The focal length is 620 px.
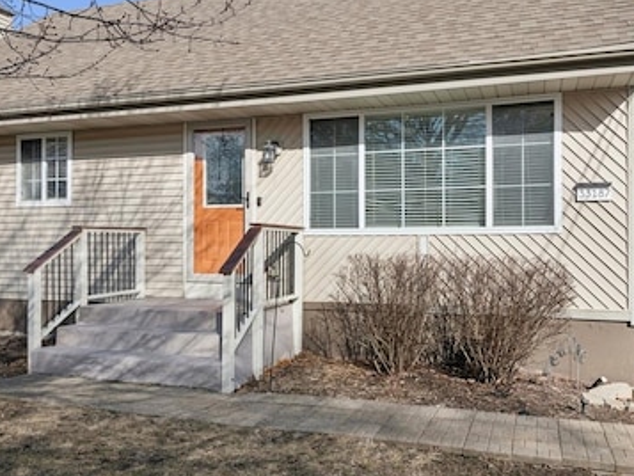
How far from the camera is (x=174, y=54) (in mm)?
9127

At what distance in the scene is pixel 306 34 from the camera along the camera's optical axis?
27.6ft

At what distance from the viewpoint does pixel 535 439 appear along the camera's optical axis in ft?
15.0

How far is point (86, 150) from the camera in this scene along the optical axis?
9148 millimetres

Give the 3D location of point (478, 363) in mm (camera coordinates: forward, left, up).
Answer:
(6199, -1620, -1242)

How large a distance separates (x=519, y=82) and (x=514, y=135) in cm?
73

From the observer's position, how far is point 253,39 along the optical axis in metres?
8.75

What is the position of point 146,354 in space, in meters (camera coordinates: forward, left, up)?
(6.65, 1.77, -1.20)

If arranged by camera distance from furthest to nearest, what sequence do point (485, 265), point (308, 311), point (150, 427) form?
point (308, 311) > point (485, 265) > point (150, 427)

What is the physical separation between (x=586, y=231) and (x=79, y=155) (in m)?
7.00

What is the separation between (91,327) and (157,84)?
3187mm

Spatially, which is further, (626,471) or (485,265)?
(485,265)

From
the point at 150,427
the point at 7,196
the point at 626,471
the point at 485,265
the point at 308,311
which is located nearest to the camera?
the point at 626,471

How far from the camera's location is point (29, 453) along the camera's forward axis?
449cm

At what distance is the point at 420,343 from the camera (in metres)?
6.50

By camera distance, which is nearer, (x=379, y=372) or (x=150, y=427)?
(x=150, y=427)

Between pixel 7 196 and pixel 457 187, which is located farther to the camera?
pixel 7 196

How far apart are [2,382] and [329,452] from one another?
3952 millimetres

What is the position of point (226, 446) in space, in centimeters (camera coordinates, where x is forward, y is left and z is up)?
(459, 64, -149)

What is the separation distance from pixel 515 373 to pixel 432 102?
3083 mm

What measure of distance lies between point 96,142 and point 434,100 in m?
5.01

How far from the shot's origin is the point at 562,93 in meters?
6.45

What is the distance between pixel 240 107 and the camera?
750cm
